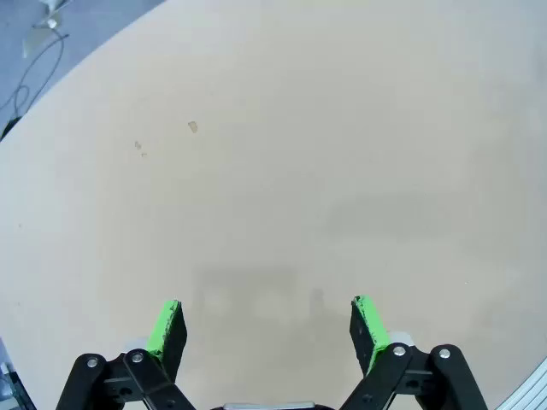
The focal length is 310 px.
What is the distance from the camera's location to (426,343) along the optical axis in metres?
0.213

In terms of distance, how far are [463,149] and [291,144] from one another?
0.153 metres

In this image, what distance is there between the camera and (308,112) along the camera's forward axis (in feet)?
0.845

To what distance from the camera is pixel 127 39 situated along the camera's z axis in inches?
11.75

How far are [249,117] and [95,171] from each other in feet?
0.528

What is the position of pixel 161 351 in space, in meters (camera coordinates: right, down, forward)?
(-0.038, 0.050, 0.100)

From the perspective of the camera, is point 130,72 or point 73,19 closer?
point 130,72

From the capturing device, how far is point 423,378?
3.34 inches

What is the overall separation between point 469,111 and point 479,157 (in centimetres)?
4.6

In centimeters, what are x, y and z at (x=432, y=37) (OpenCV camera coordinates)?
(17.2, -18.1, 25.3)

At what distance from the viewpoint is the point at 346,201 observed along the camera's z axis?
238 mm

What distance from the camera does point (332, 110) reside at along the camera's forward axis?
25.5 cm

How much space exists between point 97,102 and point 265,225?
22.7 cm

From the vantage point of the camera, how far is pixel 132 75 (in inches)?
11.32

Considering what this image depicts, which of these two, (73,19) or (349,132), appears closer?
(349,132)

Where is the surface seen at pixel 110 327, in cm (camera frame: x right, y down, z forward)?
(-14.3, 10.6, 24.6)

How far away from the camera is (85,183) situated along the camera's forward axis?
272 mm

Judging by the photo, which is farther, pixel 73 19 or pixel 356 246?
pixel 73 19

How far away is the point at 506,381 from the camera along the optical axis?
19.8 centimetres

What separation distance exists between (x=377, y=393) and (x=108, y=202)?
270 mm

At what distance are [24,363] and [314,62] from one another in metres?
0.451
